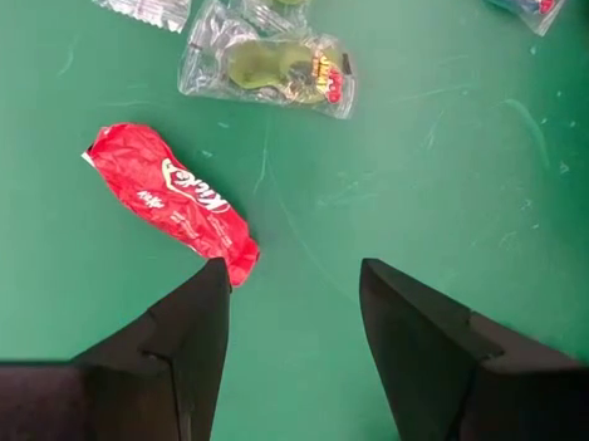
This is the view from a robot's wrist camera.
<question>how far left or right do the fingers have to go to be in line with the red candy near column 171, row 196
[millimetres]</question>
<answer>45 mm to the left</answer>
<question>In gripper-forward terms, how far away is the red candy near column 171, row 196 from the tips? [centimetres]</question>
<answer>6.3 cm</answer>
